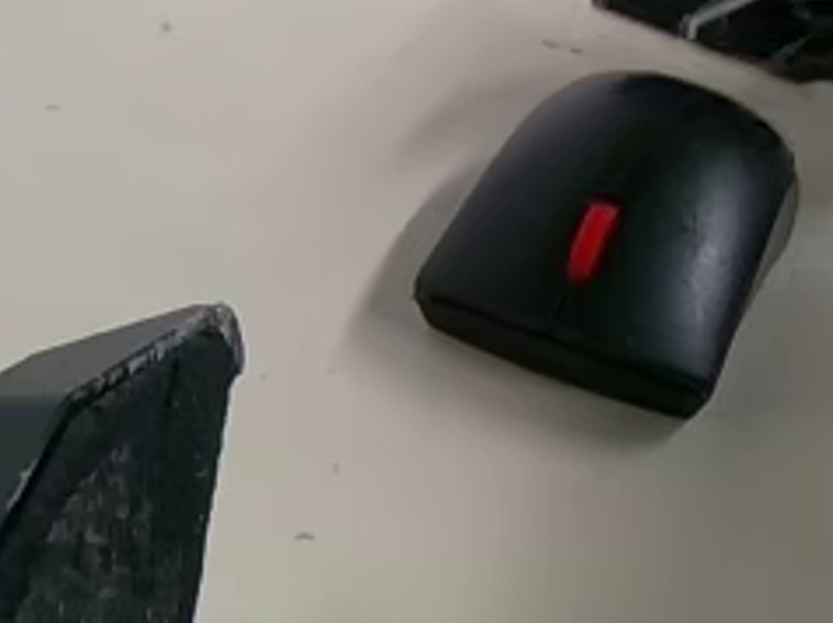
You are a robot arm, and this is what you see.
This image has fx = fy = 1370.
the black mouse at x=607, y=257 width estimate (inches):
2.2
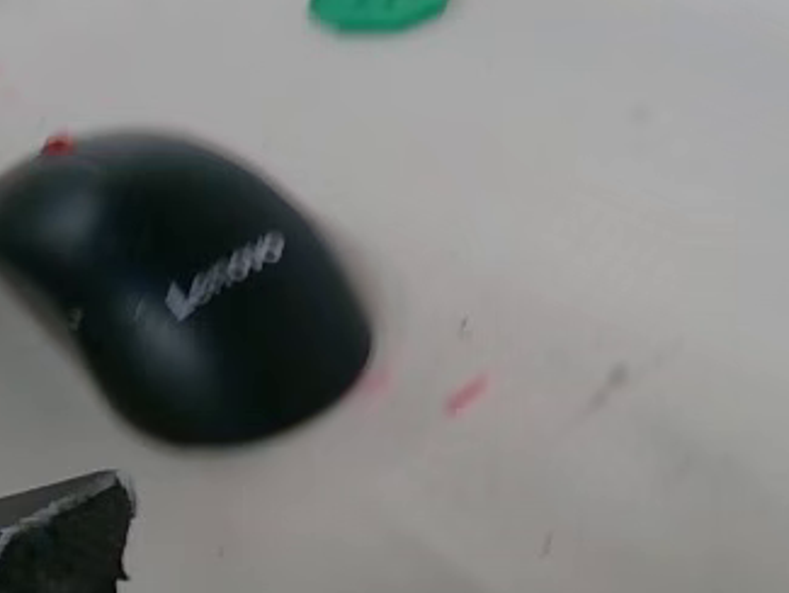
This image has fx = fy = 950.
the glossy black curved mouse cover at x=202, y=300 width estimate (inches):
2.2
